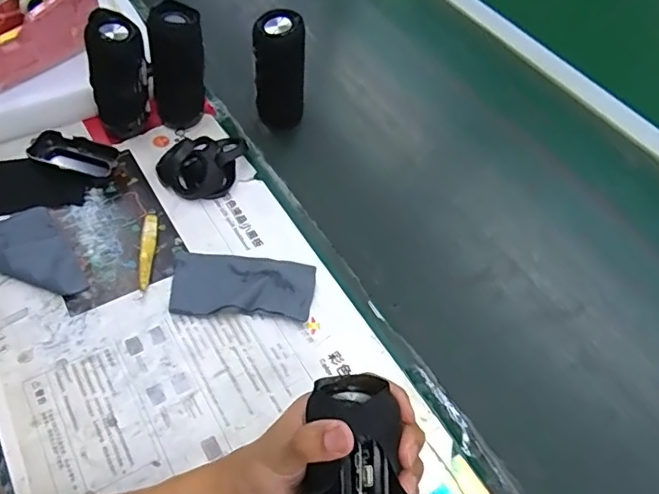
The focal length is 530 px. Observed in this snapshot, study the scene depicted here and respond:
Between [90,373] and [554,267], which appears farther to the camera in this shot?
[554,267]

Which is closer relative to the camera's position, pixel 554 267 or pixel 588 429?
pixel 588 429

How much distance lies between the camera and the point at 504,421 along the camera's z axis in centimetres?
54.7

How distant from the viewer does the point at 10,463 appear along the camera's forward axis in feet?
1.429

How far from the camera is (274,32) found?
2.158 ft

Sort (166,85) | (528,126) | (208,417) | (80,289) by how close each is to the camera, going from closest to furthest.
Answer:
(208,417)
(80,289)
(166,85)
(528,126)

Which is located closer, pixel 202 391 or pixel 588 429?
pixel 202 391

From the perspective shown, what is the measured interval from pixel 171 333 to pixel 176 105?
331mm

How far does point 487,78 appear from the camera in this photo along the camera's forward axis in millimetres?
806

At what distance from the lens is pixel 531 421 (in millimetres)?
552

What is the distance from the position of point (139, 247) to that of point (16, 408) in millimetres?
210

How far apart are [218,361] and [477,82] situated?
21.86 inches

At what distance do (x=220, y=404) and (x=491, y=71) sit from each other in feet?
2.000

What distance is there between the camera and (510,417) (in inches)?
21.68

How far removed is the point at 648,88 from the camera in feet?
4.769

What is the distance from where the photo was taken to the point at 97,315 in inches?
21.03

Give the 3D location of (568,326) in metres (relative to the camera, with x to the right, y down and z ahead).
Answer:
(0.258, 0.089, 0.617)

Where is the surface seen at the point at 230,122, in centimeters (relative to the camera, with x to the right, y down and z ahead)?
(-14.1, -17.3, 73.3)

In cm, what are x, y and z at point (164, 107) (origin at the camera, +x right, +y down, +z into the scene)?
(-22.8, -19.0, 70.6)

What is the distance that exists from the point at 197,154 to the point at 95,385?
0.962ft

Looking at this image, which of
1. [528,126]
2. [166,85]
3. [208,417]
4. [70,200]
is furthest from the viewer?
[528,126]

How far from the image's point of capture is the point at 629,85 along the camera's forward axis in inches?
58.29

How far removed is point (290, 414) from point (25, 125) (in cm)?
53.3
